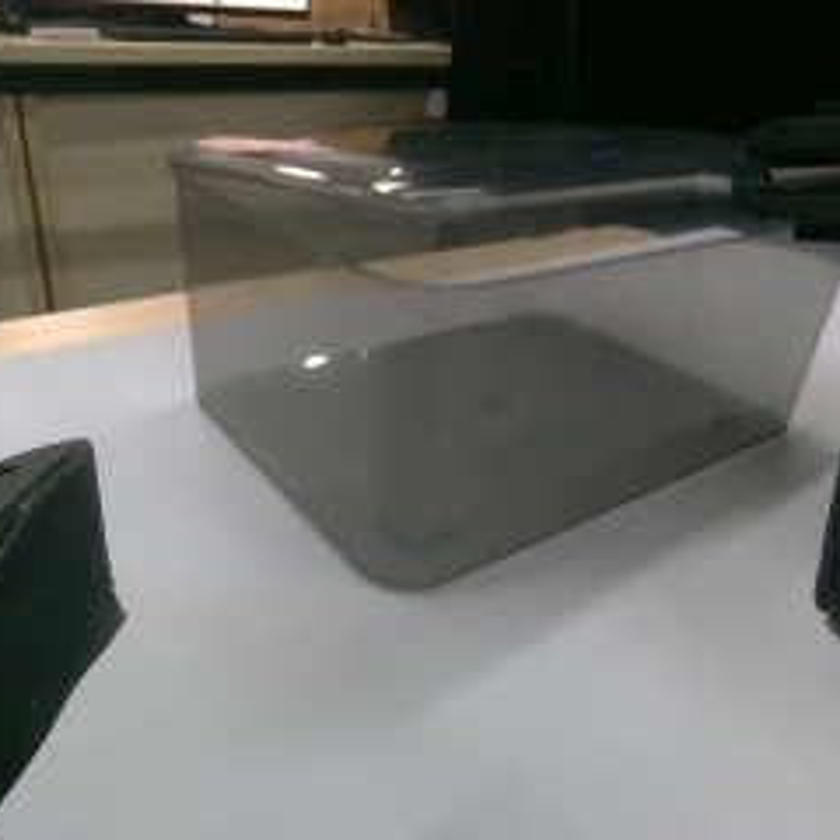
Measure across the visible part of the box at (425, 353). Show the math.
Actual size ≈ 24.9 cm
Endpoints: (199, 371), (823, 323)
Size in the image = √((823 - 199)² + (371 - 323)²) = 626 px
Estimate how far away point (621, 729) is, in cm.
19.4
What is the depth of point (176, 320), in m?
0.427
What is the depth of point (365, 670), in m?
0.207
